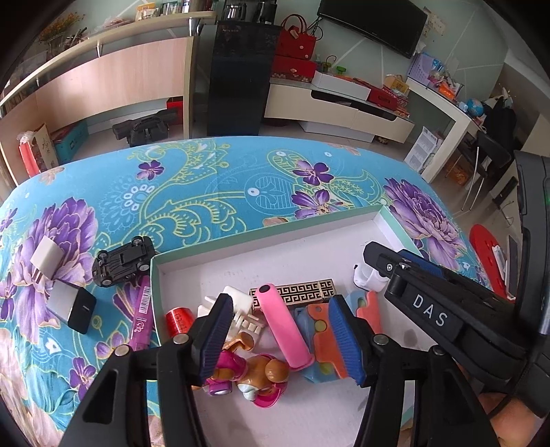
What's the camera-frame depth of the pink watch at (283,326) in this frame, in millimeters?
approximately 125 millimeters
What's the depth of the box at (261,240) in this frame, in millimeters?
approximately 216 millimeters
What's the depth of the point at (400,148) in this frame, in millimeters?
approximately 1669 millimeters
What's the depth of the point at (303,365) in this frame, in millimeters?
approximately 130 millimeters
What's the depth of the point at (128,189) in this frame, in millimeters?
approximately 226 millimeters
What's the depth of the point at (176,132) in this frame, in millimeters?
approximately 1023 millimeters
